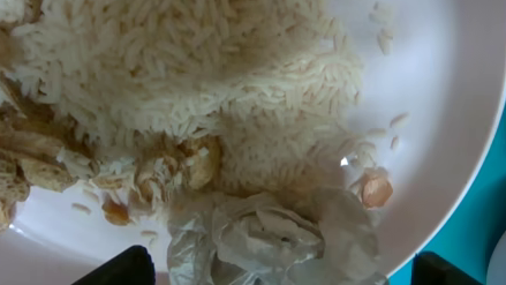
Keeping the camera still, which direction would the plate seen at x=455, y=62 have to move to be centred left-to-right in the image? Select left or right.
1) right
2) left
2
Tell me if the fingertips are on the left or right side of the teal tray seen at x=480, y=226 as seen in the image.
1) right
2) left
2
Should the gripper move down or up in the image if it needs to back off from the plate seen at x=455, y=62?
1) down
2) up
1
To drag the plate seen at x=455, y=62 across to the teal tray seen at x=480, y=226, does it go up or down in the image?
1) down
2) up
1
